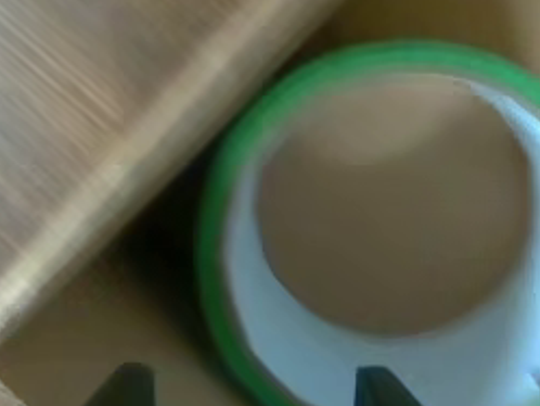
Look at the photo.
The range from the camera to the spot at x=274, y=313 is 19.0 centimeters.
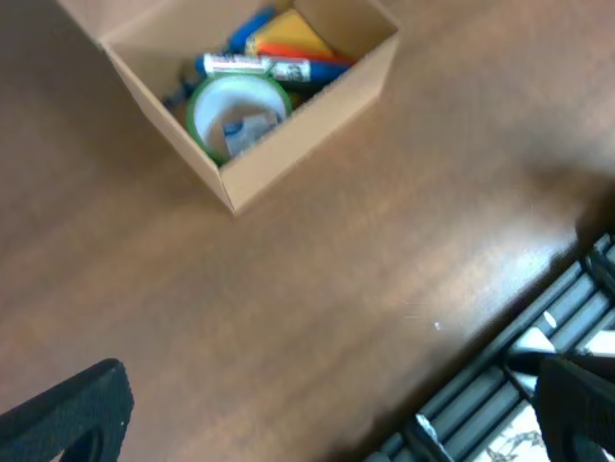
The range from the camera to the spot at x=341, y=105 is 36.2 centimeters.
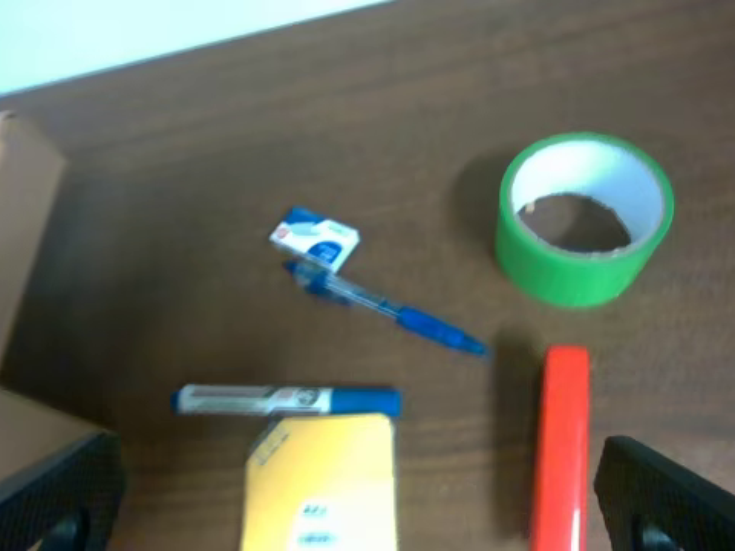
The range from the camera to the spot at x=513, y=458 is 26.2 centimeters.
